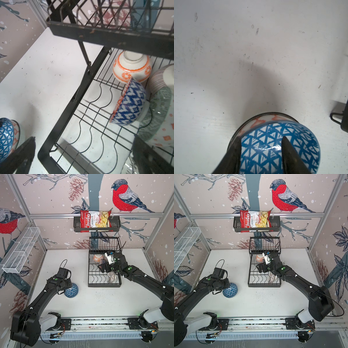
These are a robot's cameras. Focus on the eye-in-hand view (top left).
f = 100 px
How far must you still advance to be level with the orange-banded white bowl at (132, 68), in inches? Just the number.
8
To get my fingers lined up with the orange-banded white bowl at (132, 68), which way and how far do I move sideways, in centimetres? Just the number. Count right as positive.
+13
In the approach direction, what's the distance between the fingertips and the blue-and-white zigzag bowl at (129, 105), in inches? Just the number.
3
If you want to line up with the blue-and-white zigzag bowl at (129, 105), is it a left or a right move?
right
